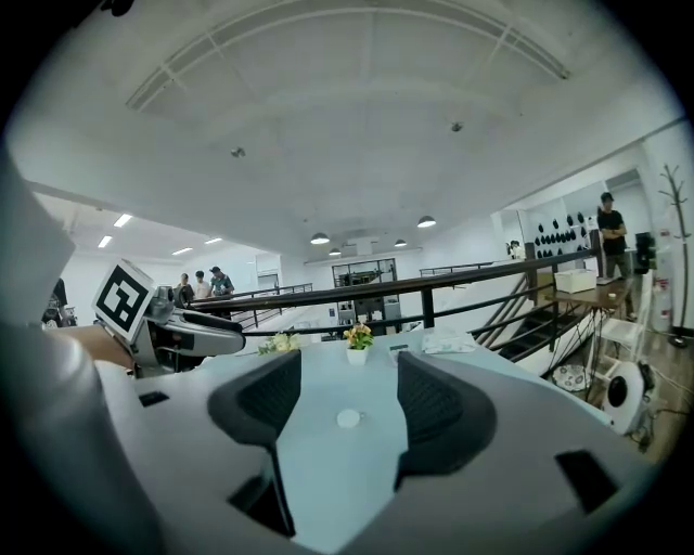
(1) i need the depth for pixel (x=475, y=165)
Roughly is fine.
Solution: 274 cm
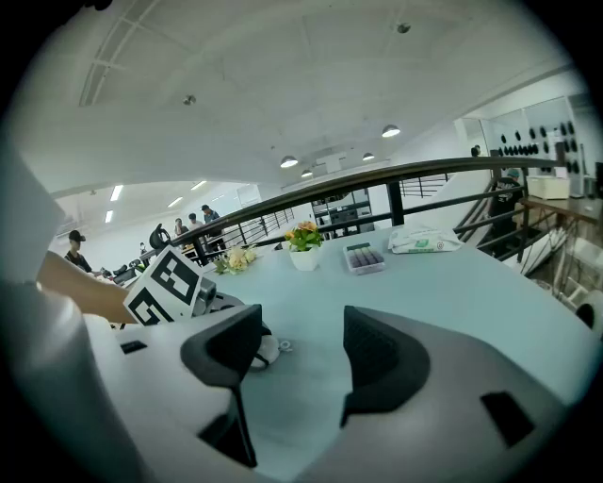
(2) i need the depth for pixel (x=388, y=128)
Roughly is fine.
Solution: 280 cm
